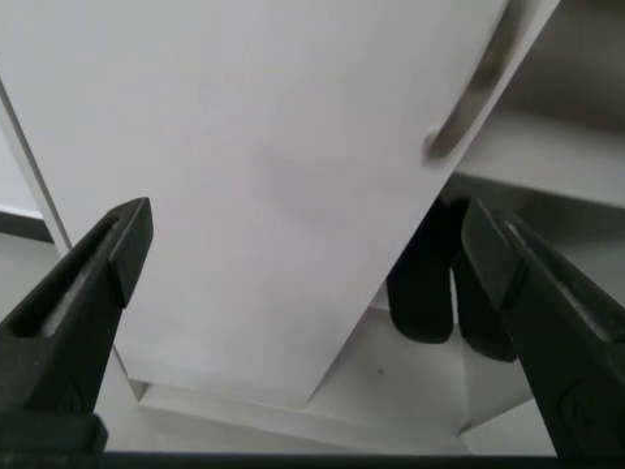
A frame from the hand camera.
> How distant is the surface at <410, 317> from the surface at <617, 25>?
29.7 cm.
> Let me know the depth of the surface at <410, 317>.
44.5 cm.
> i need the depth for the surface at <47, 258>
69.0 cm.
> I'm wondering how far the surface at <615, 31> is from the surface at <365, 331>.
46.4 cm.
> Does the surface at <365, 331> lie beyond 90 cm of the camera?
No.
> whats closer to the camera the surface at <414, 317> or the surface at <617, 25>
The surface at <617, 25>.
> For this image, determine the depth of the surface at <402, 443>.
57.6 cm.
